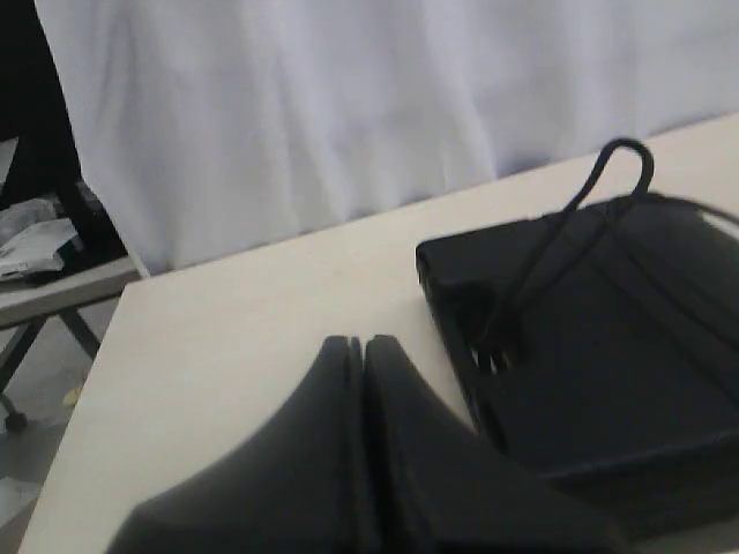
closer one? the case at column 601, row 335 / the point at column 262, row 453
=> The point at column 262, row 453, it seems.
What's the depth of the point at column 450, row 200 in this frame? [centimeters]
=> Around 70.1 centimeters.
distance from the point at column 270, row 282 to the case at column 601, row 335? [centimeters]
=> Best guess: 37.1 centimeters.
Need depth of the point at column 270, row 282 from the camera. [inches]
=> 24.3 inches from the camera.
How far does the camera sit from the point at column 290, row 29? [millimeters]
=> Maybe 595 millimeters.
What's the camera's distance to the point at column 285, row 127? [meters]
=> It's roughly 0.640 meters from the lens.
